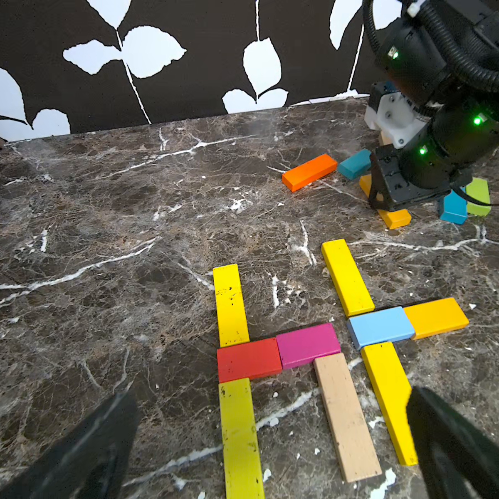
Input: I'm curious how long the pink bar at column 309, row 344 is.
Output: 5.9 centimeters
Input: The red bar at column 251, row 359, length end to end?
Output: 5.9 centimeters
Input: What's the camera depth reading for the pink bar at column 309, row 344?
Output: 27.7 centimeters
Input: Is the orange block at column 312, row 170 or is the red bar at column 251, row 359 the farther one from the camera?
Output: the orange block
